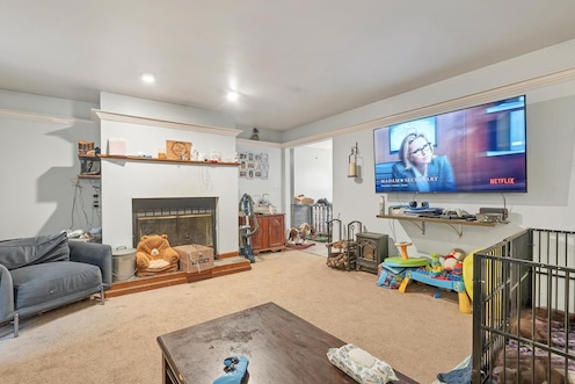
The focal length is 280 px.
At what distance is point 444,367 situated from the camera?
1957mm

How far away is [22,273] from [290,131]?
16.4 feet

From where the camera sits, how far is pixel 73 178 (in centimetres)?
403

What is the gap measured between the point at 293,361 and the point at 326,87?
10.9 ft

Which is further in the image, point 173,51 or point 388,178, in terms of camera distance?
point 388,178

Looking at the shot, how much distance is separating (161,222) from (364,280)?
127 inches

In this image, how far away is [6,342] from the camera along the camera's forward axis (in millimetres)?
2198

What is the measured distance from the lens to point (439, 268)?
333 cm

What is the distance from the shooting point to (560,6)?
2174 mm

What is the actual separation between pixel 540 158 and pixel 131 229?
16.4ft

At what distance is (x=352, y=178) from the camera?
4789mm

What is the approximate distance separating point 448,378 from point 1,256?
12.8 feet

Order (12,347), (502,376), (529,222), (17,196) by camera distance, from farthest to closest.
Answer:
(17,196)
(529,222)
(12,347)
(502,376)

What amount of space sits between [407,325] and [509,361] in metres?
0.83

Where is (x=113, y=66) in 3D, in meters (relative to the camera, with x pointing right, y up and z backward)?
(-1.93, 1.38, -3.01)

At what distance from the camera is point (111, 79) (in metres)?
3.35

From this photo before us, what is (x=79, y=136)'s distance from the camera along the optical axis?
4.10 metres

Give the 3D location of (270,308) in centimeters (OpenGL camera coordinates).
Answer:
(-12, -79, -187)

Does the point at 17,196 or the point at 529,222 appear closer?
the point at 529,222

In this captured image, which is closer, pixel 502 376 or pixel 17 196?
pixel 502 376

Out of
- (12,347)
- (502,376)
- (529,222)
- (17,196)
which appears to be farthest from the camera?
(17,196)

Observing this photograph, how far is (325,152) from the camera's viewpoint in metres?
7.58

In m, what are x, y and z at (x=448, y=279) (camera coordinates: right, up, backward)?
(1.78, -0.97, -3.12)
